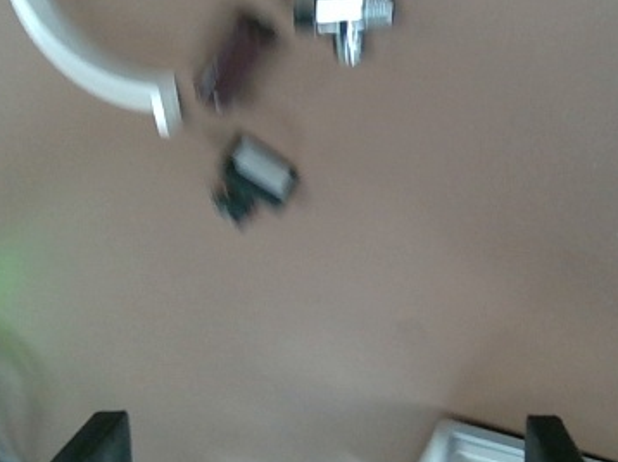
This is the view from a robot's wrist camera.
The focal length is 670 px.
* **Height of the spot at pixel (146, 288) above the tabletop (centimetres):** 0.0
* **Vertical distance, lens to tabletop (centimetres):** 38.7
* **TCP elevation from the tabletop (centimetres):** 28.9
